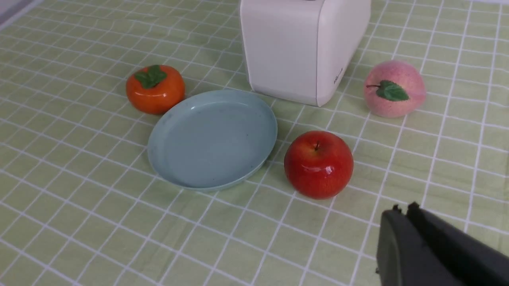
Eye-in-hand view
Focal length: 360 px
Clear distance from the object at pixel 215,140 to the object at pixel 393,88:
0.12 m
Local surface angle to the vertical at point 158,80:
76 degrees
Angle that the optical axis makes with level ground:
48 degrees
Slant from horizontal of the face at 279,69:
89 degrees
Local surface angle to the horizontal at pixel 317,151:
10 degrees
